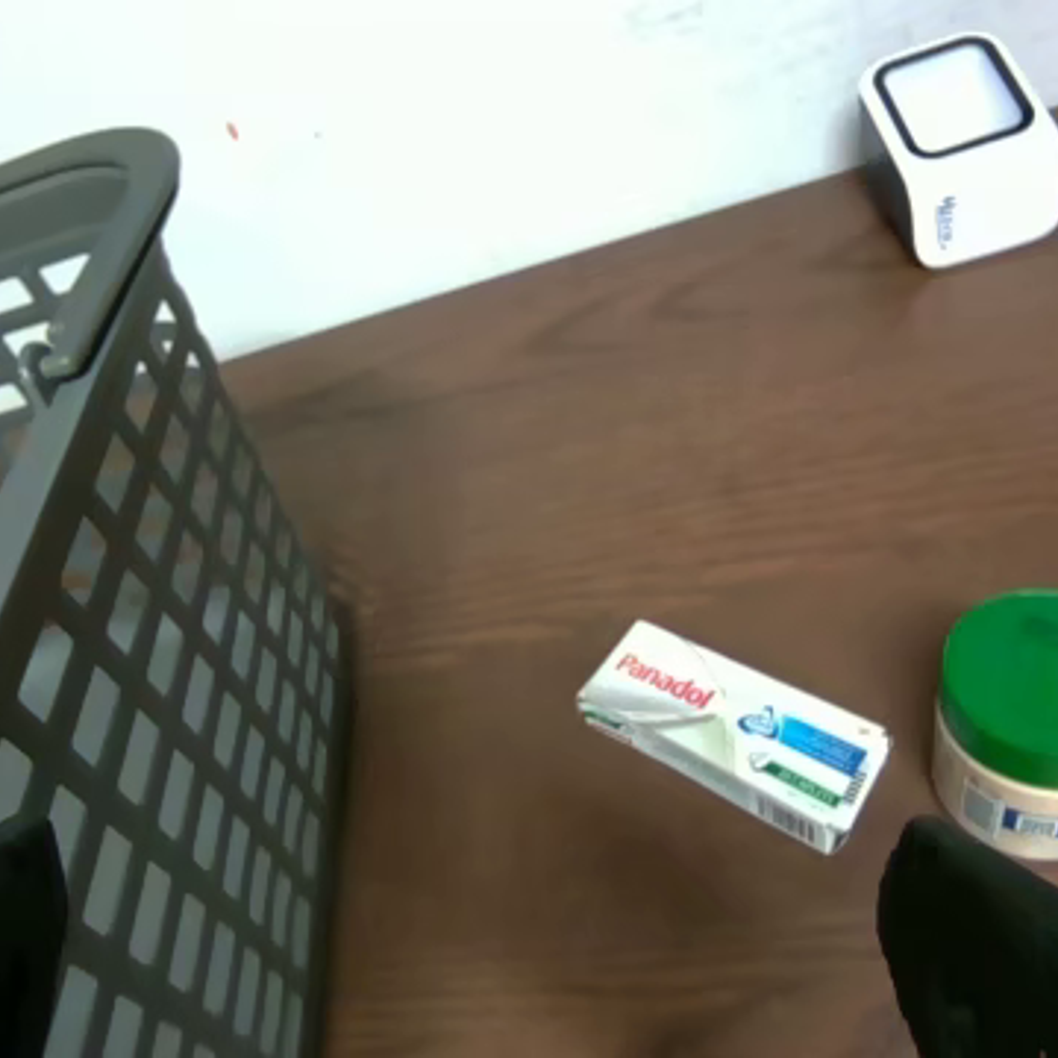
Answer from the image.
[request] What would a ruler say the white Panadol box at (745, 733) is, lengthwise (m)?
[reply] 0.121
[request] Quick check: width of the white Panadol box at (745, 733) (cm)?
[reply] 5.1
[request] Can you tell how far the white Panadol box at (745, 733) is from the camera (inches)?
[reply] 15.3
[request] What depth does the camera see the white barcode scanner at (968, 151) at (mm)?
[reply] 540
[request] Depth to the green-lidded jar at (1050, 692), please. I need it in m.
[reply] 0.306
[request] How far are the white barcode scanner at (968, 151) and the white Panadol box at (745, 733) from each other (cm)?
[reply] 37.7
